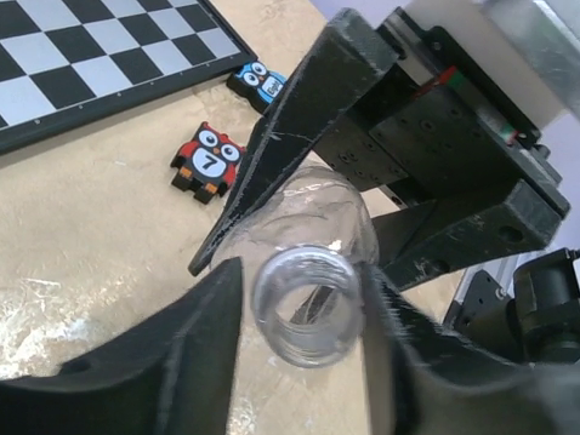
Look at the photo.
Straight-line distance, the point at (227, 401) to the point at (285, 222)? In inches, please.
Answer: Around 2.6 inches.
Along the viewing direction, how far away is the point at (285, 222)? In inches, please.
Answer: Around 6.6 inches.
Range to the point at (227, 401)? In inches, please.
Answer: Around 4.7 inches.
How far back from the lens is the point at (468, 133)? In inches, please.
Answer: Around 6.0 inches.
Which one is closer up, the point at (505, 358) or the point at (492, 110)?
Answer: The point at (492, 110).
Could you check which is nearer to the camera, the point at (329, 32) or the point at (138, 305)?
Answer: The point at (329, 32).
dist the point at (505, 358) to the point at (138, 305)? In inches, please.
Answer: Around 13.2 inches.
